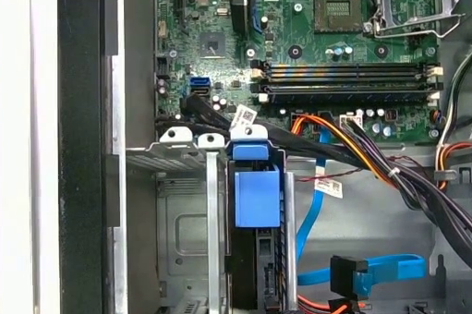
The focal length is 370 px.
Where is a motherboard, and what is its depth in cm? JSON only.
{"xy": [272, 38], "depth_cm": 31.9}
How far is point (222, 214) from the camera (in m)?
0.18
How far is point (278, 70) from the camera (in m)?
0.31
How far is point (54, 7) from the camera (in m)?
0.16
